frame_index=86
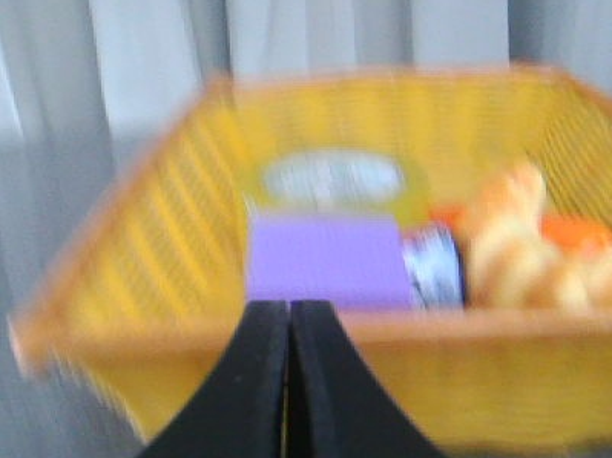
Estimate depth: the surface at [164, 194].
~38.6 cm
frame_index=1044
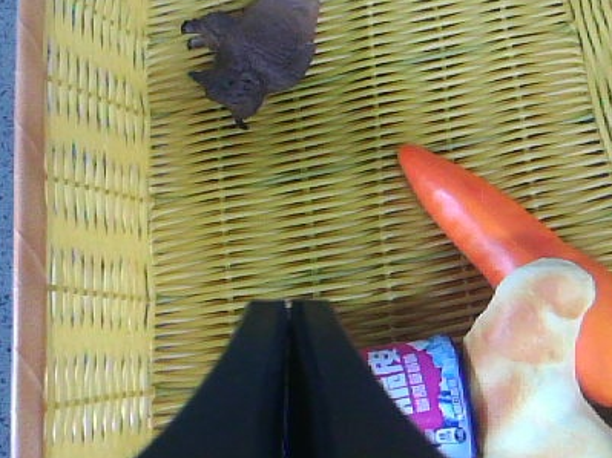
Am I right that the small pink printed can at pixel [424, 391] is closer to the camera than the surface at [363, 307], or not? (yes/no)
yes
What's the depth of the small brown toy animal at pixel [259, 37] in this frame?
~34.9 cm
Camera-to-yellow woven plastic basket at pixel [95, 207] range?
~32.4 cm
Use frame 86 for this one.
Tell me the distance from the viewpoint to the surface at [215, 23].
~70.6 cm
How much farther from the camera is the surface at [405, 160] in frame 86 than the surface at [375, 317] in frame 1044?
22.3 cm
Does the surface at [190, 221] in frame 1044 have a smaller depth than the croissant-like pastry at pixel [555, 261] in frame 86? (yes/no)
no
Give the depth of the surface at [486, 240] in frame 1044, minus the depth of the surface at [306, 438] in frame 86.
22.3 cm
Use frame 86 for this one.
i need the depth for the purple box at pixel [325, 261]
~28.4 cm
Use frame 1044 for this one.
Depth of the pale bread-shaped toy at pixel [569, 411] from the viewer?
~27.7 cm
